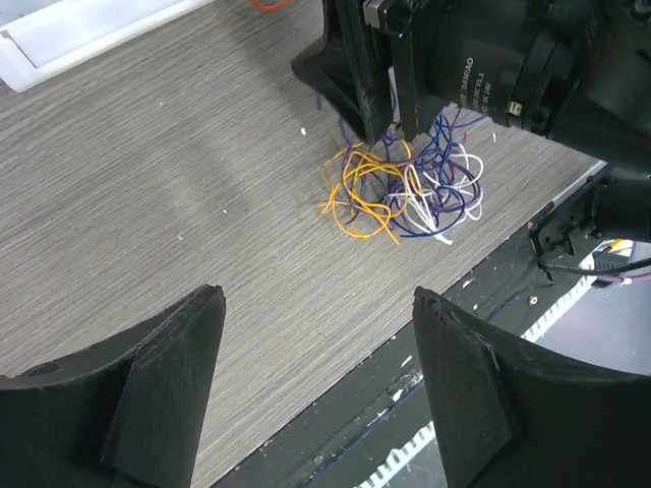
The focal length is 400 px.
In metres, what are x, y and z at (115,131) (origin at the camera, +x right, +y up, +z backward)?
(-0.129, 0.070, -0.241)

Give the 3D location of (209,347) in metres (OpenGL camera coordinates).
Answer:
(-0.038, -0.033, -0.129)

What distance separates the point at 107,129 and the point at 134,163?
0.024 metres

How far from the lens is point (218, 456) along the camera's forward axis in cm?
30.6

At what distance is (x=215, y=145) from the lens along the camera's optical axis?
26.6cm

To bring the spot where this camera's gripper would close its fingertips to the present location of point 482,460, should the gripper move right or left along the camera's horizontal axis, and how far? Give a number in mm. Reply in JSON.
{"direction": "right", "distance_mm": 37}

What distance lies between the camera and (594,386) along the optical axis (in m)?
0.053

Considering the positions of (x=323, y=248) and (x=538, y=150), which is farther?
(x=538, y=150)

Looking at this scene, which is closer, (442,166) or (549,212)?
(442,166)

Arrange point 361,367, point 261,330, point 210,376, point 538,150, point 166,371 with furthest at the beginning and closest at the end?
point 538,150, point 361,367, point 261,330, point 210,376, point 166,371

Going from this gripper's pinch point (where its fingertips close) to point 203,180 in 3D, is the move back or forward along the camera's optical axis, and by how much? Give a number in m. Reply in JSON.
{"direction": "forward", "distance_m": 0.118}

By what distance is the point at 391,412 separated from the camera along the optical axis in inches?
14.35

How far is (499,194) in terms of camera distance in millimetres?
378

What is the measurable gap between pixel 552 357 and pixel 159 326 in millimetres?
91

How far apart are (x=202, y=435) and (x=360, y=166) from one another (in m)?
0.234

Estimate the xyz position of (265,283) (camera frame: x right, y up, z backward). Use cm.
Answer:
(-4.5, -2.7, -29.8)

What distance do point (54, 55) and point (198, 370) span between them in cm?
17.9

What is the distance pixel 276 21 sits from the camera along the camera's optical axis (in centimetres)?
26.8

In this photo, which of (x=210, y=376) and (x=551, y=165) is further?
(x=551, y=165)

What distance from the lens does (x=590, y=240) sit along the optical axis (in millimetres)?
430

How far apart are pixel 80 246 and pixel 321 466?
0.863ft

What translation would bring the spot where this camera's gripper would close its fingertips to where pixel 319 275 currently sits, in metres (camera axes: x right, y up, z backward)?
(-0.002, -0.004, -0.166)

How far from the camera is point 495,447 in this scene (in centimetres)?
7.9

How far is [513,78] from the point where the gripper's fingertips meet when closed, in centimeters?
11.0

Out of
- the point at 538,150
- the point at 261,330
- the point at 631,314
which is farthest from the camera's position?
the point at 631,314

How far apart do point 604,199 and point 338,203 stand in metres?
0.293

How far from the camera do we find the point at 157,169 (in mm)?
254
